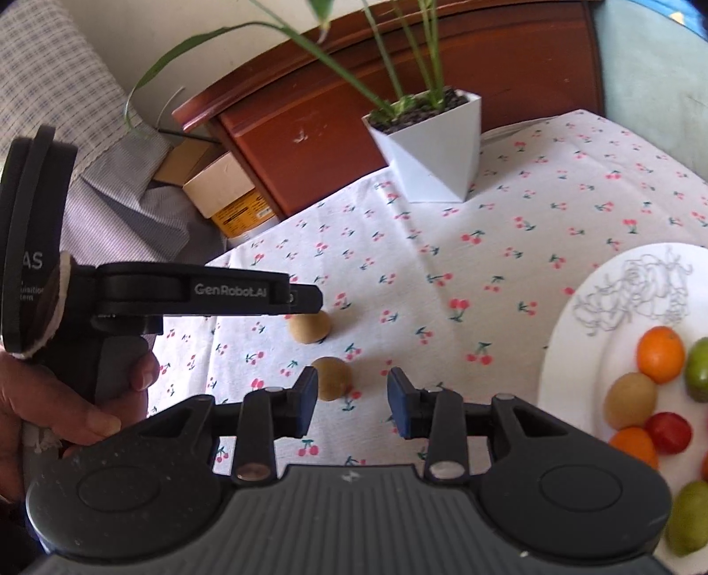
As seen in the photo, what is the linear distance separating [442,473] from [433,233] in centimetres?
22.3

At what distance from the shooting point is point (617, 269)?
14.8 cm

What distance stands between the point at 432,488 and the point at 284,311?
0.385ft

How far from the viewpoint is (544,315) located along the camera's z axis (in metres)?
0.173

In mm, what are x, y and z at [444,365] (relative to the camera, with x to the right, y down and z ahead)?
(56, 40, 184)

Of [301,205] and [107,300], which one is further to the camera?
[301,205]

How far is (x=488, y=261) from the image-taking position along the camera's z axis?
8.53 inches

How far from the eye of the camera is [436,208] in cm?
28.1

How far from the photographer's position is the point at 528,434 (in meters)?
0.072

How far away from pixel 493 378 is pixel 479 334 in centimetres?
3.0

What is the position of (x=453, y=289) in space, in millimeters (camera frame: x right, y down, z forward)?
(70, -6, 215)

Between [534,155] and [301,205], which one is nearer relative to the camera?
[534,155]

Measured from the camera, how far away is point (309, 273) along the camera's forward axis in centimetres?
29.1

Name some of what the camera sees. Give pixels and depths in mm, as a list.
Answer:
- white plate (598, 354): 134 mm

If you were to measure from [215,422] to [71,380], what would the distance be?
0.297ft

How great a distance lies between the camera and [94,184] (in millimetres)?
351

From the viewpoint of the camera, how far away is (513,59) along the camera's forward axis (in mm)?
248

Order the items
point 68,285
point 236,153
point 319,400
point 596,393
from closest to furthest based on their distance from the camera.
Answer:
1. point 68,285
2. point 596,393
3. point 319,400
4. point 236,153
